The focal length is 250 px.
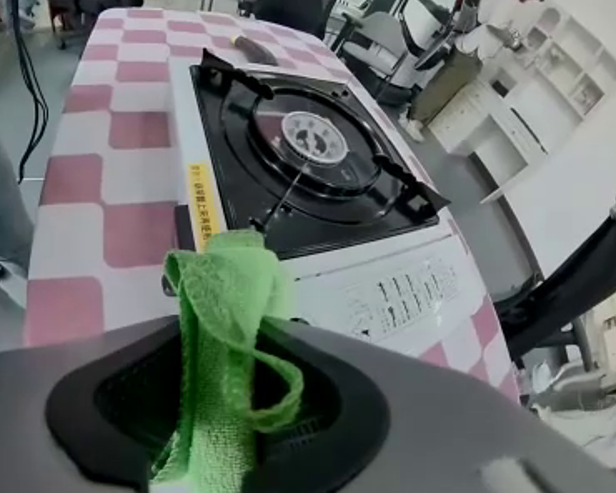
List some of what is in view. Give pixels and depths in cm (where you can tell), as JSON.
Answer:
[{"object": "portable stove", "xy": [313, 169]}, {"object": "cloth", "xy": [217, 355], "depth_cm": 8.4}]

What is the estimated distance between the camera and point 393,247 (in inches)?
8.14

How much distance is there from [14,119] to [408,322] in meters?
1.782

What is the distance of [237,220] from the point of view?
5.90 inches

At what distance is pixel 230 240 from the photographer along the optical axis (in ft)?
0.363

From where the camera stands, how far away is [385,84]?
2020mm

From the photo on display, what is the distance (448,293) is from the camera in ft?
0.702

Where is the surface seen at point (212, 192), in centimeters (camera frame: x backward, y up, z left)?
(-14.9, 3.4, 6.0)

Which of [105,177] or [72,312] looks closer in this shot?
[72,312]

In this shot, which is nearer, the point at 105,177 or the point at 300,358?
the point at 300,358

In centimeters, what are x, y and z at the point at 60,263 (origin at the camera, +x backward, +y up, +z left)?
(-14.1, -2.5, 19.5)

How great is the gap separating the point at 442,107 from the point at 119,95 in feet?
10.121

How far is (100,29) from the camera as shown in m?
0.244

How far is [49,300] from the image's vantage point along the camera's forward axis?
12.9 centimetres

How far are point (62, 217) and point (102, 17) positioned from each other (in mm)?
497

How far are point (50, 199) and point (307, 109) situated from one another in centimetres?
27.5

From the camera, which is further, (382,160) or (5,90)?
(5,90)

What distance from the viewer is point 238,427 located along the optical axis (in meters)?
0.080
